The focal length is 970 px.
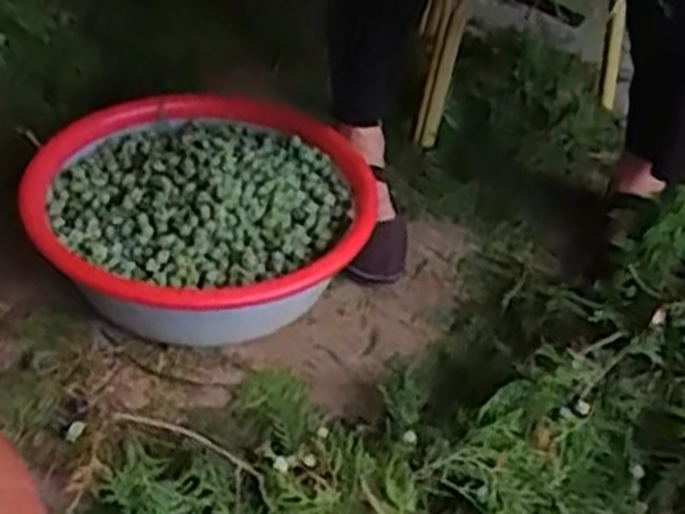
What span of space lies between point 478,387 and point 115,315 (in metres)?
0.390

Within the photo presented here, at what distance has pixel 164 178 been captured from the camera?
3.470 feet

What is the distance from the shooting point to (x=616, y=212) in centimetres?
117.7

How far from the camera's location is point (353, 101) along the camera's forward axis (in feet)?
4.755

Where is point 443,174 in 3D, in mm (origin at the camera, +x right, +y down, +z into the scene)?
(132, -108, 1271)

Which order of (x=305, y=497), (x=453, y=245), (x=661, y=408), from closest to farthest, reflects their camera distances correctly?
(x=305, y=497), (x=661, y=408), (x=453, y=245)

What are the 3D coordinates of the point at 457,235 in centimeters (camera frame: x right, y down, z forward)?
(14.3, -2.7, 120.1)

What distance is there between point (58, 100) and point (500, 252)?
1.894 ft

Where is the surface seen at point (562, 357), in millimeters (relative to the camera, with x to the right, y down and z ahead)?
(209, 95, 919)

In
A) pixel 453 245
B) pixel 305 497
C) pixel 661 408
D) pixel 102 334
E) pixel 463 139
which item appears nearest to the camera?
pixel 305 497

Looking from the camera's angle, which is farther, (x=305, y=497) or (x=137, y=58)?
(x=137, y=58)

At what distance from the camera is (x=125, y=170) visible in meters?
1.083

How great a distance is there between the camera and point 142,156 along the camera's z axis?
110.0 centimetres

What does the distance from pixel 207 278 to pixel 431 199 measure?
0.389 metres

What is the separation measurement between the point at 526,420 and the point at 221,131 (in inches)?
19.06

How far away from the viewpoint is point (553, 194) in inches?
50.36

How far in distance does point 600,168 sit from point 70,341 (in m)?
0.736

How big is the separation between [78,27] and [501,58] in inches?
22.69

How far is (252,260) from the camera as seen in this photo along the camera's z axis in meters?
0.984

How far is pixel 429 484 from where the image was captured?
2.798ft

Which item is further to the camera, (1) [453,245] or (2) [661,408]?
(1) [453,245]

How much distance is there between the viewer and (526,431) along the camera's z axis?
88.5cm
